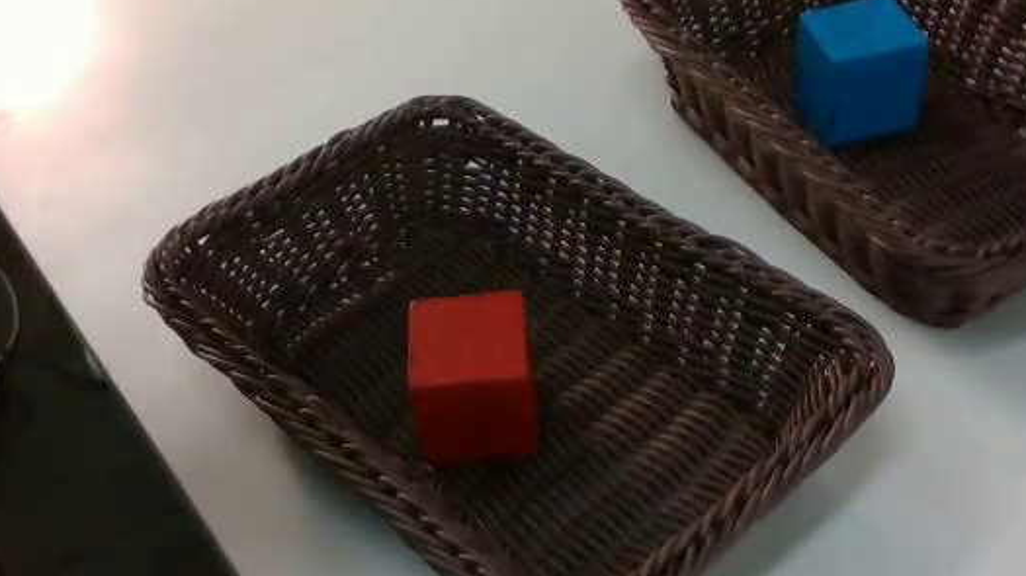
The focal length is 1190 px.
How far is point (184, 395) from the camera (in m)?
0.556
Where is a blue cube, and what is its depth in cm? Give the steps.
Pixel: (858, 69)
Edge pixels: (796, 72), (927, 72)
Size in pixels = 927 − 796 = 131 px
Physical size ≈ 6.6 cm
Depth = focal length × physical size / size in pixels = 1190 × 6.6 / 131 = 60.0 cm
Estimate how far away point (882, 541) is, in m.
0.476
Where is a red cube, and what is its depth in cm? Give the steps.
Pixel: (473, 377)
Edge pixels: (463, 296), (479, 459)
Size in pixels = √((479 − 463)² + (459 − 296)²) = 164 px
Physical size ≈ 6.8 cm
Depth = focal length × physical size / size in pixels = 1190 × 6.8 / 164 = 49.3 cm
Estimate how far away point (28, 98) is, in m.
0.740
